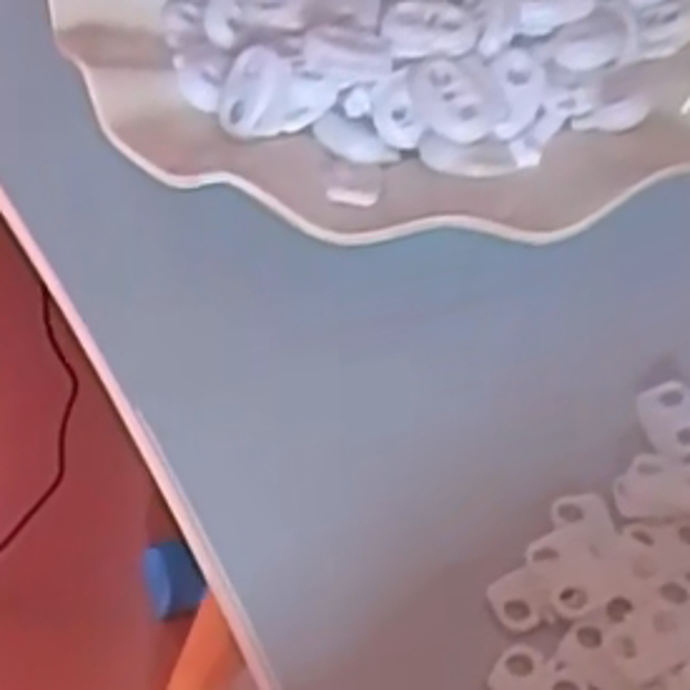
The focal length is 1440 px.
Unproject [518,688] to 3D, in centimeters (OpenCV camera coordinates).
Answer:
(3.3, 6.5, 26.9)

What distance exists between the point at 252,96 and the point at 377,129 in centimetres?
3.0

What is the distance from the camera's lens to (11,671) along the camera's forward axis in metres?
1.09

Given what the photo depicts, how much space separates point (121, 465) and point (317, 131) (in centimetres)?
70.9

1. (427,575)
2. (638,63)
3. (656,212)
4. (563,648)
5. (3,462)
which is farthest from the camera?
(3,462)

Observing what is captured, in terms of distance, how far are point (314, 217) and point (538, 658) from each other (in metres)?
0.11

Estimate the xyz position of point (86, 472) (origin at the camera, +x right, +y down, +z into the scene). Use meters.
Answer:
(-0.186, 0.092, 1.024)

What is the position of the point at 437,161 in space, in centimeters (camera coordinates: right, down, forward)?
(2.1, -4.1, 33.0)

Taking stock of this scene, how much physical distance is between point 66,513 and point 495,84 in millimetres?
780

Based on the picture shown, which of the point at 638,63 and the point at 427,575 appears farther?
the point at 427,575

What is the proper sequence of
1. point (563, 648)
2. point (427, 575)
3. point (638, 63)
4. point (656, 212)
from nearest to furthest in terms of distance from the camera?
point (563, 648) < point (656, 212) < point (638, 63) < point (427, 575)

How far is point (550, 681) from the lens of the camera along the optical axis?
0.890 ft

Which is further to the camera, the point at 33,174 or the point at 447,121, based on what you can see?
the point at 33,174

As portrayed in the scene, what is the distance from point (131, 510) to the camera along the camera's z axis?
104.2 cm

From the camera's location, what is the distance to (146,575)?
1065mm

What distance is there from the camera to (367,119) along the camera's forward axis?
33.8 centimetres

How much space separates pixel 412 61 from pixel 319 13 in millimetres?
29

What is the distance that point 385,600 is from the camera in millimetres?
403

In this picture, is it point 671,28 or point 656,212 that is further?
point 671,28

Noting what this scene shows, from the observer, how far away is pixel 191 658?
802mm

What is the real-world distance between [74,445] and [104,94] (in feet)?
2.31

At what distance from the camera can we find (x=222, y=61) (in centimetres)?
34.2

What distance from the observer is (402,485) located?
1.222ft
